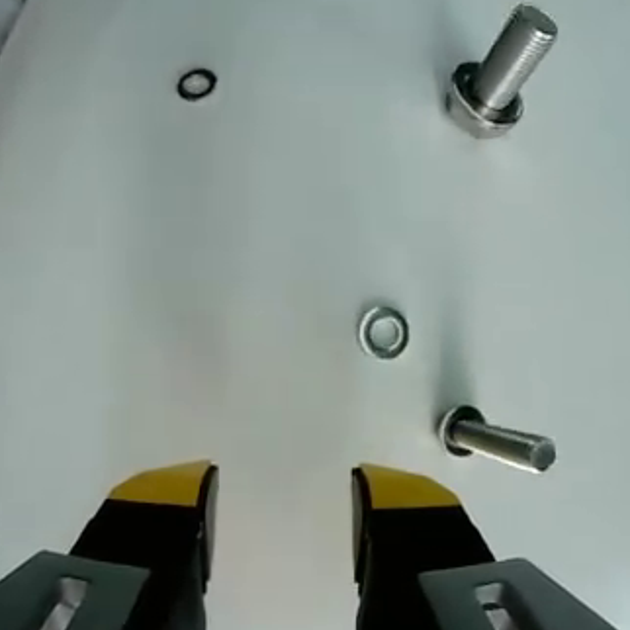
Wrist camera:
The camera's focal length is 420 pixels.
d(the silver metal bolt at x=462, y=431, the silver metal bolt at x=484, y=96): 13 cm
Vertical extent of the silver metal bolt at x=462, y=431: 6 cm
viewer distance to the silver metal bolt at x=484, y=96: 14 cm
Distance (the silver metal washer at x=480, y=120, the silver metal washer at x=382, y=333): 10 cm
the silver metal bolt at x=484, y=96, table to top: 7 cm
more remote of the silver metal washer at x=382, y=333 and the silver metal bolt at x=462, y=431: the silver metal washer
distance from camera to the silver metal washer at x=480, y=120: 15 cm
